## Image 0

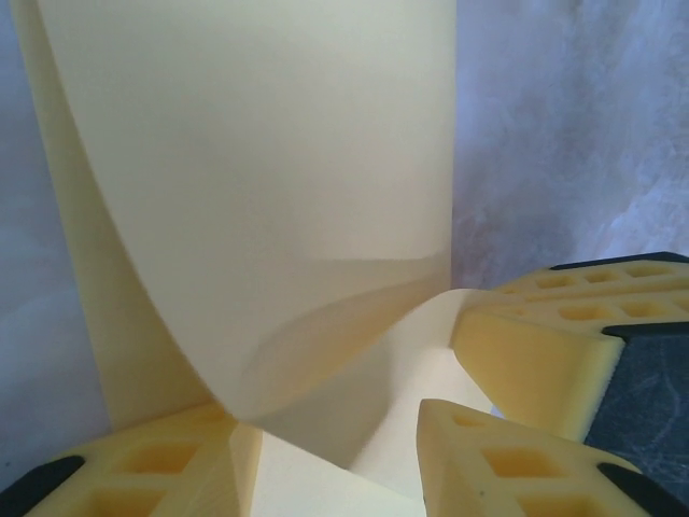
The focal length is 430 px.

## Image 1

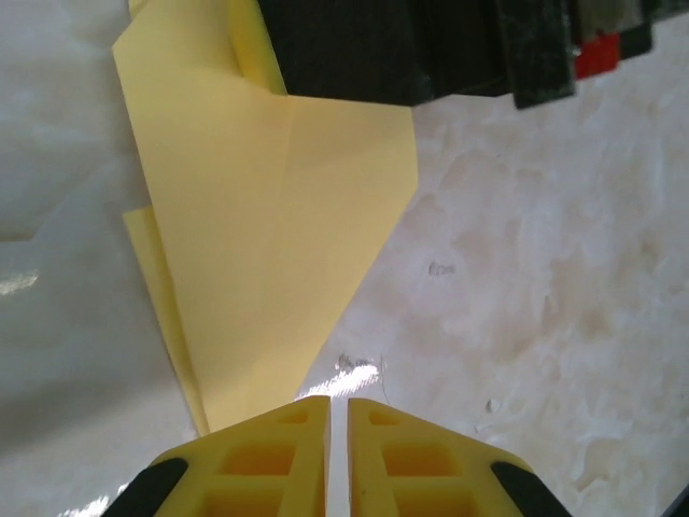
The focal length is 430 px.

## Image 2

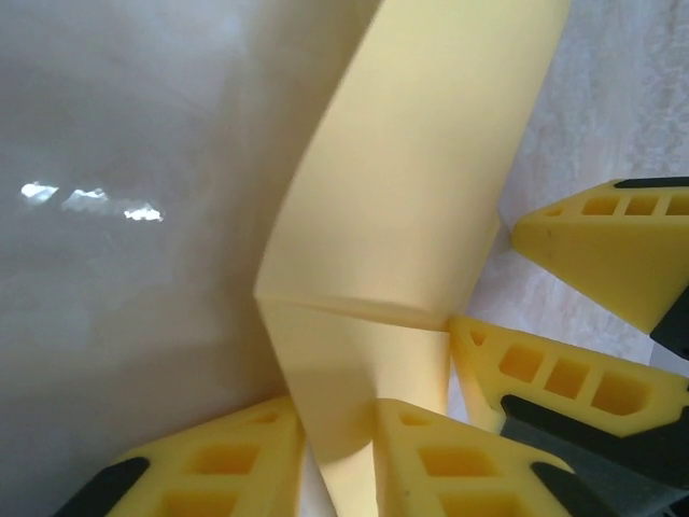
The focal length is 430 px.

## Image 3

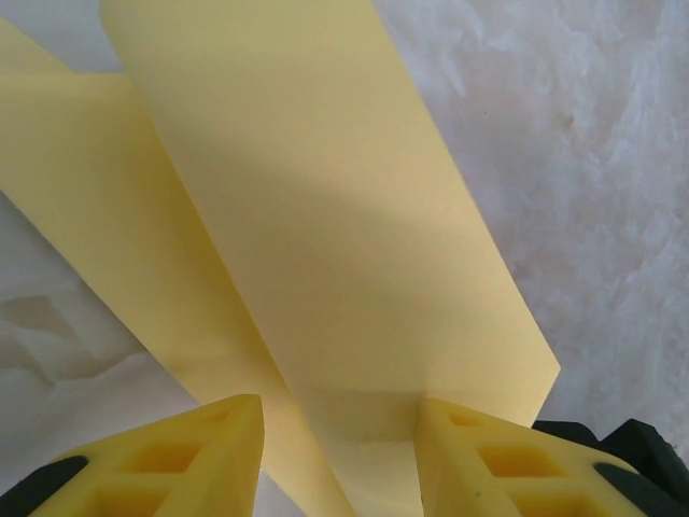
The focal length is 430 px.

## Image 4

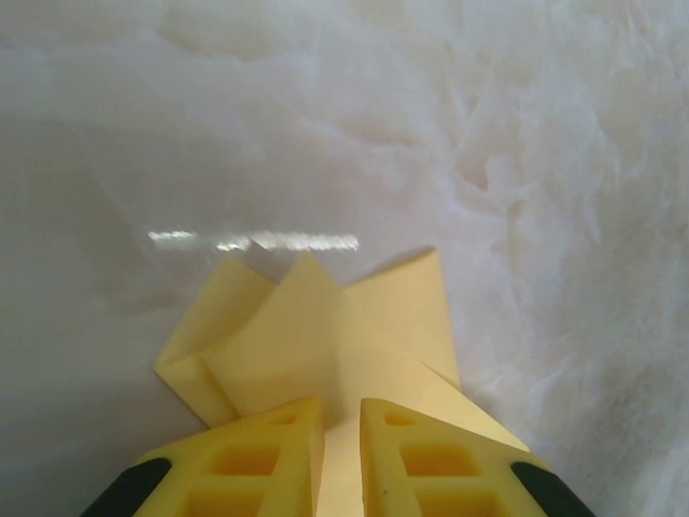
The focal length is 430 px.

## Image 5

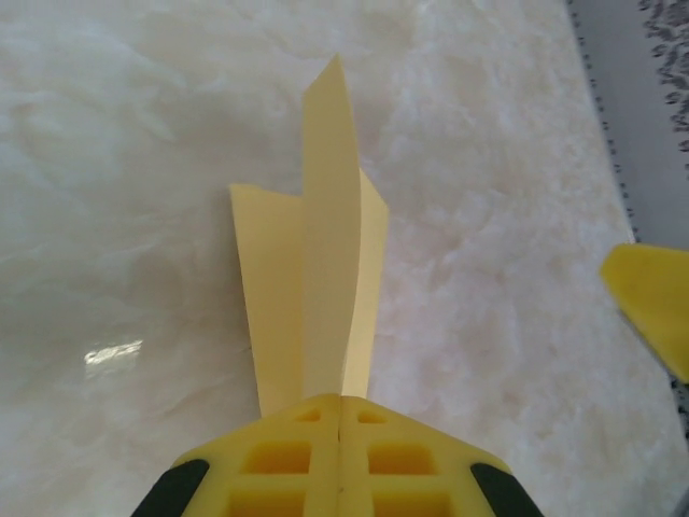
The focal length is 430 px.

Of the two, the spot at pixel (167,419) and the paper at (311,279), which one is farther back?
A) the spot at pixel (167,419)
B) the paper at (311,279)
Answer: A
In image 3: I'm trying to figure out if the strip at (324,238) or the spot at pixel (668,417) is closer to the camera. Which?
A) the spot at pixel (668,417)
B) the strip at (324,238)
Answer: B
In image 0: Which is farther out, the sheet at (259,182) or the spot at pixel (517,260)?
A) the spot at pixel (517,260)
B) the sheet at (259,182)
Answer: A
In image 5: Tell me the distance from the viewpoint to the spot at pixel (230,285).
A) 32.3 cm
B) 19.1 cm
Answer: B
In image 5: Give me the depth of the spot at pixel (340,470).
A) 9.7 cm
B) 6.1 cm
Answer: B
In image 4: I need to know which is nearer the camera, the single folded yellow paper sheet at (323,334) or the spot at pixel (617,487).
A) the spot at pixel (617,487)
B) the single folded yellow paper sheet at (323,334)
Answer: B
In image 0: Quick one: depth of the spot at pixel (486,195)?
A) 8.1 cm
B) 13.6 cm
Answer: B
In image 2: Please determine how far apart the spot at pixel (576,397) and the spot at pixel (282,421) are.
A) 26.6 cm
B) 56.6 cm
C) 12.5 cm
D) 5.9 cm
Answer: D
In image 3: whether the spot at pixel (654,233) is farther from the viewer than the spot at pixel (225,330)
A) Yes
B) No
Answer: A
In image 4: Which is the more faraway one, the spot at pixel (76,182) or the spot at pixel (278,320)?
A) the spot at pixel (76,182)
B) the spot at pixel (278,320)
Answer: B
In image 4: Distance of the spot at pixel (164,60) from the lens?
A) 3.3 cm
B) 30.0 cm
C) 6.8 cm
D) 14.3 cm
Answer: C
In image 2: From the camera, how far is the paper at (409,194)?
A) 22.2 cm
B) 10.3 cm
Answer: B
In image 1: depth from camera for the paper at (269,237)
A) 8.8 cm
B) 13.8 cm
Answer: B
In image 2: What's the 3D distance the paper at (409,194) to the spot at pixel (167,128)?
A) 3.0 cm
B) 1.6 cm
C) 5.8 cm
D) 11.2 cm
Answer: C
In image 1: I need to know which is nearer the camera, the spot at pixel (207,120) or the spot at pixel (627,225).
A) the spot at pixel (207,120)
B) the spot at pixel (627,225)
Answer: A
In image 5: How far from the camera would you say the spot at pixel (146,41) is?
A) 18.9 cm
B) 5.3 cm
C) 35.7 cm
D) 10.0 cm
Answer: A
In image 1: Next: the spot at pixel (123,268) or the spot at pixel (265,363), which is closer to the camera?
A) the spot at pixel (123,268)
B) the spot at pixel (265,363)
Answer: A
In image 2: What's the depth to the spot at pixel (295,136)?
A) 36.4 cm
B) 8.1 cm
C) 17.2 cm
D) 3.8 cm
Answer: B
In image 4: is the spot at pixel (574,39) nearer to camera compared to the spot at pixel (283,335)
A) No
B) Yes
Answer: A
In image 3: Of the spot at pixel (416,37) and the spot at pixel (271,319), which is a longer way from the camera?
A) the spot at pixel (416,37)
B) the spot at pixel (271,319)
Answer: A
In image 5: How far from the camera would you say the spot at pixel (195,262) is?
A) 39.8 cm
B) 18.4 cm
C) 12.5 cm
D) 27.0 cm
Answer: B
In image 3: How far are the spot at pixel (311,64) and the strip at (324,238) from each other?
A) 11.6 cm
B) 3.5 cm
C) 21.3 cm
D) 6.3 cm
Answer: B
